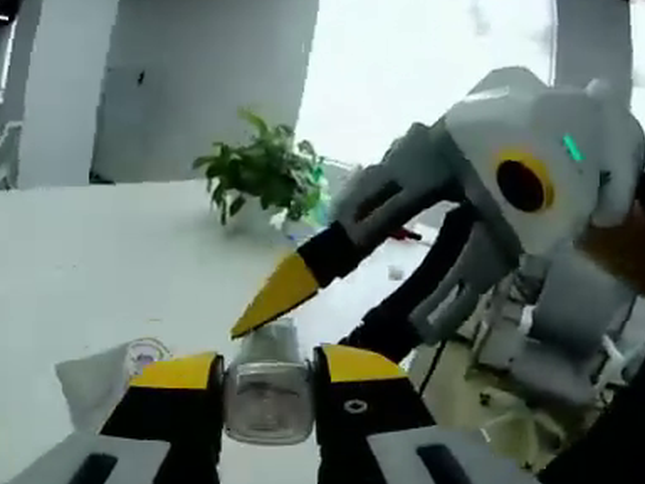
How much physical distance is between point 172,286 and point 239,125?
2.40 metres

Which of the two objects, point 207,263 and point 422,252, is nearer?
point 207,263

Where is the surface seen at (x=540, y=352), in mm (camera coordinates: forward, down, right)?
(1635, 640, 1215)

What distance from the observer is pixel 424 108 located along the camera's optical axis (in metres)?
2.31

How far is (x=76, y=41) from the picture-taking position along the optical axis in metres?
2.06

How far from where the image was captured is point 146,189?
1.25m

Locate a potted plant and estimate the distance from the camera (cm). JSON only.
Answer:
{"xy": [262, 170], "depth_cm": 100.9}

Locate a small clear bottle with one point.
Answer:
(269, 399)

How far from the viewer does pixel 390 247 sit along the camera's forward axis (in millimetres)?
1348

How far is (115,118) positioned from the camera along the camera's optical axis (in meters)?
3.26

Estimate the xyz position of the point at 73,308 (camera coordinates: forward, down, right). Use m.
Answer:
(0.483, 0.129, -0.406)

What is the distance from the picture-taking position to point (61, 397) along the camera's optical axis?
32.0cm

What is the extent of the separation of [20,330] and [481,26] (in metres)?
2.80

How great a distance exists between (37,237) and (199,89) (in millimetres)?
2656

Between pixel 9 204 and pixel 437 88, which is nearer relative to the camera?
pixel 9 204

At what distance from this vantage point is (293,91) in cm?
258.2

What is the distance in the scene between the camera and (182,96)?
2.93 meters

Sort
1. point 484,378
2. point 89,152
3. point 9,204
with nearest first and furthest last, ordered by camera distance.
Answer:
1. point 9,204
2. point 484,378
3. point 89,152

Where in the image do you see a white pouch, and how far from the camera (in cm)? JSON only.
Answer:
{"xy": [103, 375], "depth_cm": 20.7}

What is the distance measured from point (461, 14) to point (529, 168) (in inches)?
104.02
